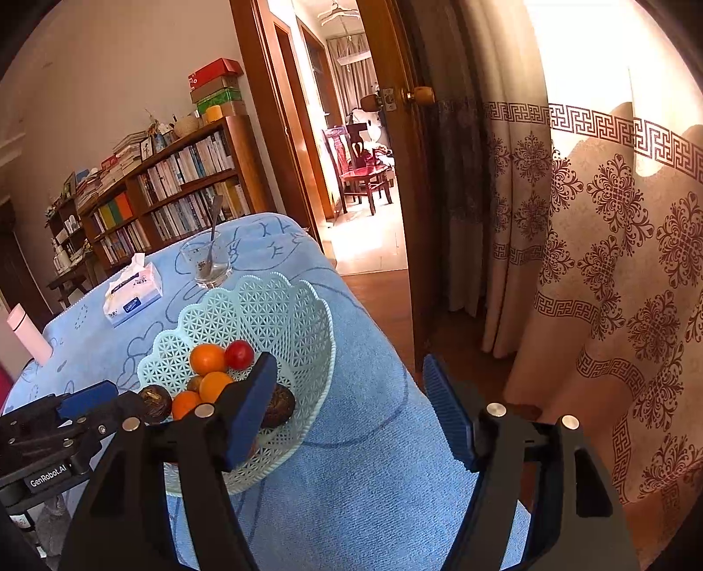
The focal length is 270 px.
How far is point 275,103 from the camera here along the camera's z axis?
1.095m

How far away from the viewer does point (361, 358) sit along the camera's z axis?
206mm

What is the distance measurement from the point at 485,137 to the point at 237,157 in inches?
39.64

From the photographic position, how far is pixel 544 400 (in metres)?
0.609

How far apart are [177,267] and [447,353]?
0.965 meters

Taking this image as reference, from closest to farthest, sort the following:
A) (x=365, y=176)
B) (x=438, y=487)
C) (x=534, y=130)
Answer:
(x=438, y=487), (x=534, y=130), (x=365, y=176)

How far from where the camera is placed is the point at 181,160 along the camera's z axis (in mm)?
1120

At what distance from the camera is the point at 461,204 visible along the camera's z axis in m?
0.890

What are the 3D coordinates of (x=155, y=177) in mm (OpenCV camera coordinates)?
(-1124, -628, 1171)

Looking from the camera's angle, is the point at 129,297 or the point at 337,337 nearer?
the point at 337,337

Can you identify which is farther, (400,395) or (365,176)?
(365,176)

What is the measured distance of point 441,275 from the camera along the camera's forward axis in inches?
42.54

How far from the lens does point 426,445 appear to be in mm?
144

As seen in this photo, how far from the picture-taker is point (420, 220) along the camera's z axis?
682 mm

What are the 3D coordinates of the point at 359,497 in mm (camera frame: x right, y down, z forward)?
(5, 128, 127)

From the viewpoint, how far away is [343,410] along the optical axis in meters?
0.179

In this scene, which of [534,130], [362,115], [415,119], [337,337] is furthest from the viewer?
[362,115]

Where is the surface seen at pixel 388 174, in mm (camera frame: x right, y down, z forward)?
(451, -1342, 3075)

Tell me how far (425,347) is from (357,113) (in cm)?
450.6

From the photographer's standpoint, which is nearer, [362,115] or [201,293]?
[201,293]

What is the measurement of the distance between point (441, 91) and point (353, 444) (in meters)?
0.958

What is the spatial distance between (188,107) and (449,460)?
1.608 m

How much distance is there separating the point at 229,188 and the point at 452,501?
4.591 ft
